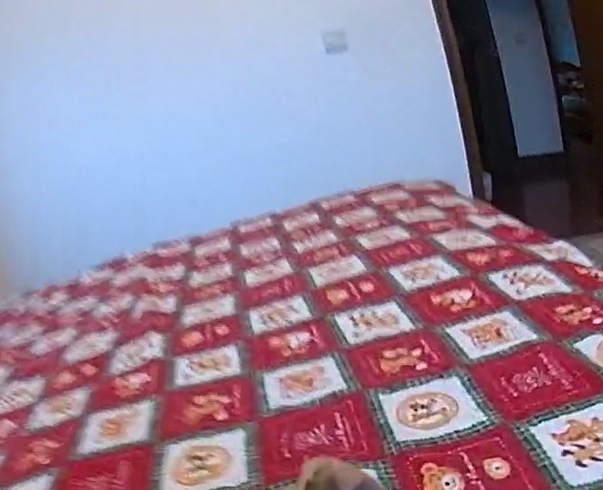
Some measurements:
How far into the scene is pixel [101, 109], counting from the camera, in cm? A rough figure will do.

192 centimeters from the camera.

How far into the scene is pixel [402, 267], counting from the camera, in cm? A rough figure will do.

72 centimeters from the camera.

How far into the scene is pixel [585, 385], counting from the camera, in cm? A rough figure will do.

38 centimeters from the camera.

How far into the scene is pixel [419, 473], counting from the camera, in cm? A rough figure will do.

34 centimeters from the camera.

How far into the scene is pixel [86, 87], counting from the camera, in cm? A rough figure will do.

189 centimeters from the camera.

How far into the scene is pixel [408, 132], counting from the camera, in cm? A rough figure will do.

215 centimeters from the camera.

